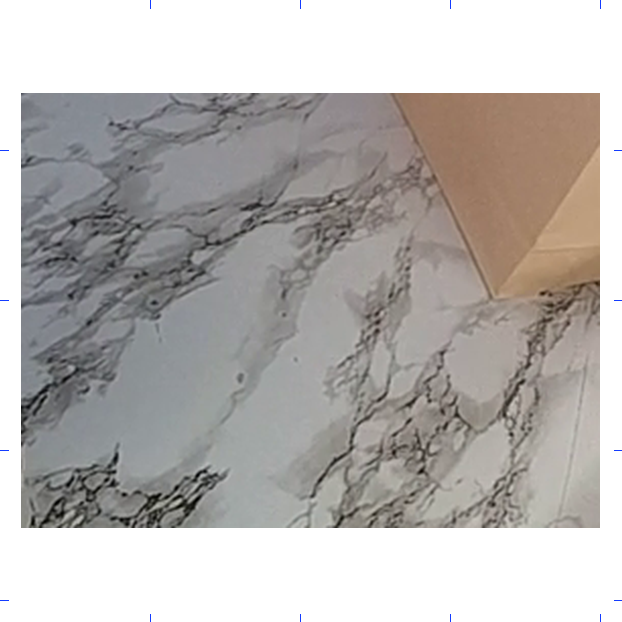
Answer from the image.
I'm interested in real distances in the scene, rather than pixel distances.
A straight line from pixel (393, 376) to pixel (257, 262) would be 10.8 cm long.
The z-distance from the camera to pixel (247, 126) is 47.9 cm.
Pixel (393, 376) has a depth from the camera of 39.3 cm.
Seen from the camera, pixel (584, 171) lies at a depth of 33.0 cm.
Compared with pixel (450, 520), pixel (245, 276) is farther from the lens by 5.9 cm.
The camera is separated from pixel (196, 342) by 38.4 cm.
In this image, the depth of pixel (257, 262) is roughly 41.9 cm.
